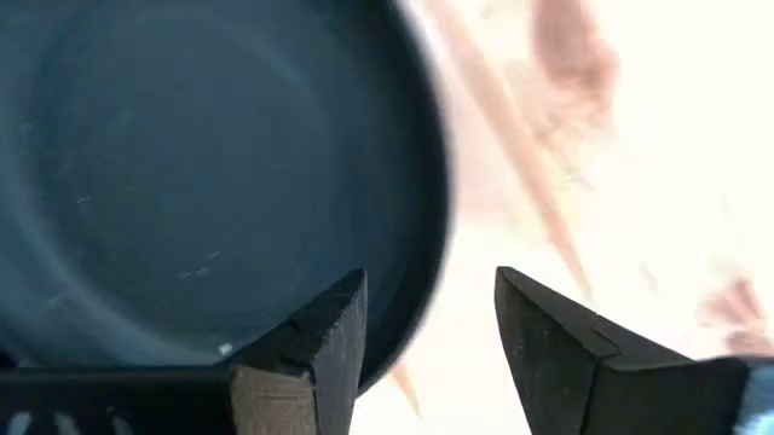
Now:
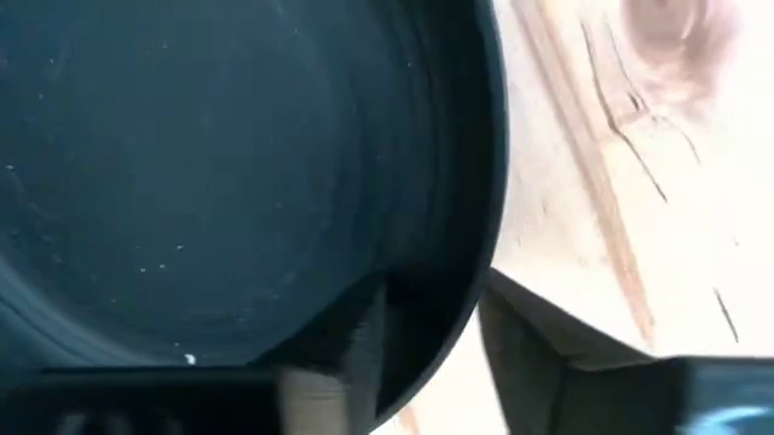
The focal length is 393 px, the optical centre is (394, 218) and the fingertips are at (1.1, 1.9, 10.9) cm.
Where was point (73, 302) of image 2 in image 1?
[130, 305]
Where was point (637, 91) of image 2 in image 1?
[553, 110]
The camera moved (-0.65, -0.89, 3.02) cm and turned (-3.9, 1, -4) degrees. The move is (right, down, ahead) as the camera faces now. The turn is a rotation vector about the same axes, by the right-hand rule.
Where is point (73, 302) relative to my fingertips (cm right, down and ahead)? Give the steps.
In image 1: (130, 305)
Lens distortion: small
Without the rotation = (130, 305) rotated by (3.9, -1, 4) degrees = (118, 259)
Disparity in x = 118 - 73 = 45 px
Pixels from centre = 118 - 394 = -276 px
Depth = (focal length · move right - pixels from centre · move ahead) / disparity = (393 · (-0.65) - (-276) · 3.02) / 45 = (-255.45 - (-833.52)) / 45 = 578.07 / 45 = 12.8 cm
Right of the camera ≈ -10.6 cm
Down from the camera ≈ 2.8 cm
From the fingertips = (right, down, depth) - fingertips = (-10.6, 2.8, 12.8) - (1.1, 1.9, 10.9) = (-11.7, 0.9, 1.9) cm
Is that point where the fingertips would close? no
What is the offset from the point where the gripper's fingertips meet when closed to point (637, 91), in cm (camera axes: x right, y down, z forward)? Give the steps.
In image 1: (553, 110)
Lens distortion: small
Without the rotation = (553, 110) rotated by (3.9, -1, 4) degrees = (556, 93)
Disparity in x = 556 - 637 = -81 px
Pixels from centre = 556 - 394 = 162 px
Depth = (focal length · move right - pixels from centre · move ahead) / disparity = (393 · (-0.65) - 162 · 3.02) / (-81) = (-255.45 - 489.24) / (-81) = -744.69 / (-81) = 9.2 cm
Right of the camera = (x - centre x) · depth / focal length = (637 - 394) · 9.2 / 393 = 5.7 cm
Down from the camera = (y - centre y) · depth / focal length = (91 - 218) · 9.2 / 393 = -3.0 cm
From the fingertips = (right, down, depth) - fingertips = (5.7, -3.0, 9.2) - (1.1, 1.9, 10.9) = (4.6, -4.9, -1.7) cm
Is that point where the fingertips would close? no
